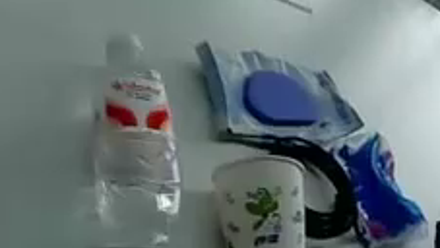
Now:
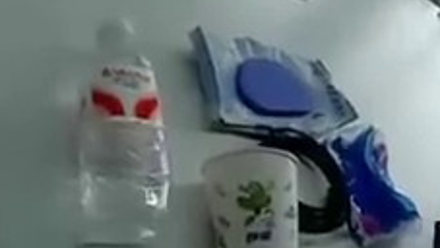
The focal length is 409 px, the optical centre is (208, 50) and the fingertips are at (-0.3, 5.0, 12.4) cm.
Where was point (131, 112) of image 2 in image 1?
[143, 123]
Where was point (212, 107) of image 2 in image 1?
[220, 118]
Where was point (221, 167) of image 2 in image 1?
[231, 175]
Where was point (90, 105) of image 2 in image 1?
[103, 117]
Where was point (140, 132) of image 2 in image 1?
[151, 142]
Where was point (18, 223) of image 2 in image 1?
[33, 231]
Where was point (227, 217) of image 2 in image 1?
[236, 223]
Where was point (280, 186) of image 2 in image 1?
[286, 192]
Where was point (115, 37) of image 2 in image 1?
[124, 52]
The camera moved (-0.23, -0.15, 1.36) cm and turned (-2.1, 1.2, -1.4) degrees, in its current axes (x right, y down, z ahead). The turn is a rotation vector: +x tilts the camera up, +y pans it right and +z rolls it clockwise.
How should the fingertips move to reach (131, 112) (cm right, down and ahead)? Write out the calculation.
Same point in image 1: (143, 123)
Lens distortion: small
Corrected for the turn = (143, 123) rotated by (2.1, -1.2, 1.4) degrees = (133, 106)
Parallax in y = 106 − 112 = -6 px, too small to triangulate
Depth by eye ≈ 25.1 cm
Right of the camera = (x − centre x) × depth / focal length = (131 − 208) × 25.1 / 409 = -4.7 cm
Down from the camera = (y − centre y) × depth / focal length = (112 − 50) × 25.1 / 409 = 3.8 cm
Offset = (right, down, depth) − fingertips = (-4.7, 3.8, 25.1) − (-0.3, 5.0, 12.4) = (-4.4, -1.2, 12.7) cm
Is that point where the fingertips would close? no
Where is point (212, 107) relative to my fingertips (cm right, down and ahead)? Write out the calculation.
Same point in image 1: (220, 118)
Lens distortion: small
Corrected for the turn = (220, 118) rotated by (2.1, -1.2, 1.4) degrees = (210, 103)
Parallax in y = 103 − 107 = -4 px, too small to triangulate
Depth by eye ≈ 37.0 cm
Right of the camera = (x − centre x) × depth / focal length = (212 − 208) × 37.0 / 409 = 0.4 cm
Down from the camera = (y − centre y) × depth / focal length = (107 − 50) × 37.0 / 409 = 5.2 cm
Offset = (right, down, depth) − fingertips = (0.4, 5.2, 37.0) − (-0.3, 5.0, 12.4) = (0.7, 0.2, 24.6) cm
Is that point where the fingertips would close? no
